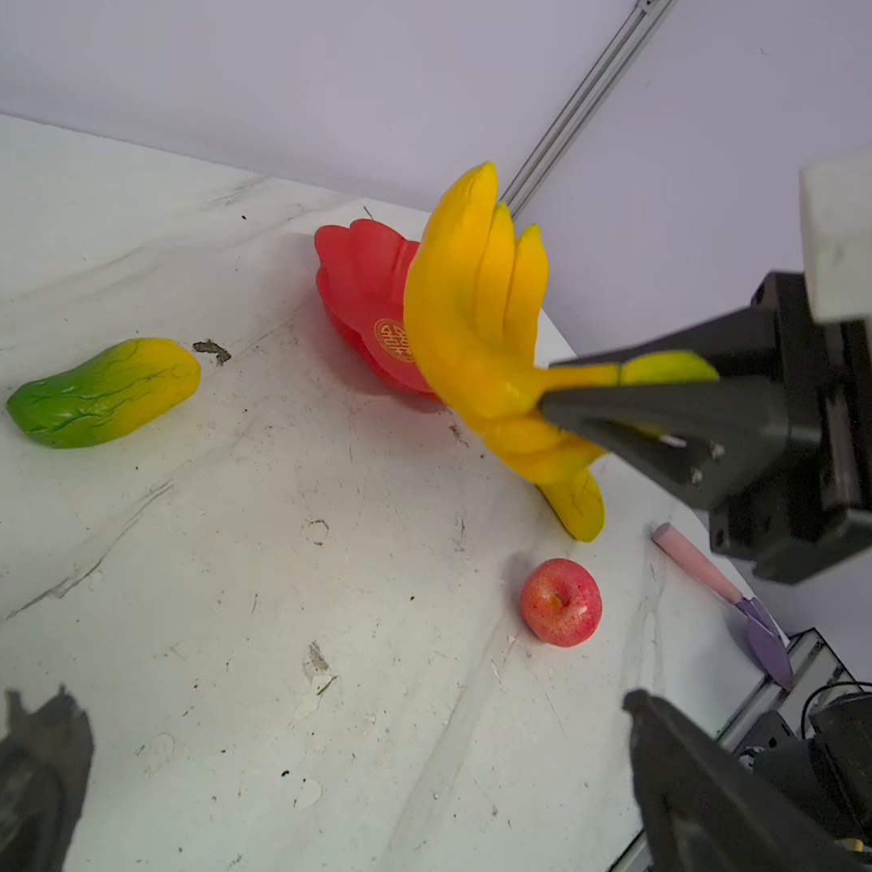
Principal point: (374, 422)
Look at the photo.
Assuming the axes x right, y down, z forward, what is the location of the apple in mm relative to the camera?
(154, 130, 420)
